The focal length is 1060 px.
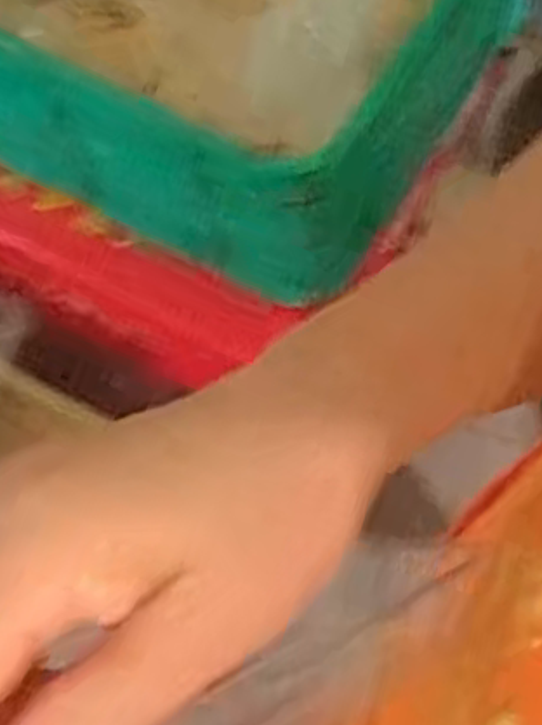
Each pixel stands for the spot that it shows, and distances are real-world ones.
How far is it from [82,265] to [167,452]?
1.644ft

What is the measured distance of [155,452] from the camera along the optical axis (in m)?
0.248

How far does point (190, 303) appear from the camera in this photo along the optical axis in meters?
0.705

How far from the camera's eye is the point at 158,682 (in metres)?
0.243

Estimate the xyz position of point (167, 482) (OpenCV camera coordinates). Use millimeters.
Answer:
(-23, 26, 246)

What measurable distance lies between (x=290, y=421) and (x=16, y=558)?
0.066 meters

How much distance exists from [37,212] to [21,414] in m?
0.138

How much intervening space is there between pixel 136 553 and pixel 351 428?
58 millimetres

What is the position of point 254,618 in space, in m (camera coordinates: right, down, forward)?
(-0.003, 0.056, 0.251)

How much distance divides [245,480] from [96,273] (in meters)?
0.500

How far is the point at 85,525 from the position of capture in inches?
9.54

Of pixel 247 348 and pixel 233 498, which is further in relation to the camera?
pixel 247 348

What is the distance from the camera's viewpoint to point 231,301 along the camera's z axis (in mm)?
694

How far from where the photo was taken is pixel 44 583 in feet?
0.788

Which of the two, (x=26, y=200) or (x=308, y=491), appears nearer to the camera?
(x=308, y=491)

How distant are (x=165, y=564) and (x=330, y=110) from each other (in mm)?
533

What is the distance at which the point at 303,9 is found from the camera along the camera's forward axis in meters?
0.741

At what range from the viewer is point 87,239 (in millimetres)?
731

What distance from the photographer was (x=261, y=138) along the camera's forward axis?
0.733m

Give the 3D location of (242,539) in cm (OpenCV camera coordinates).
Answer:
(-0.6, 3.9, 24.9)
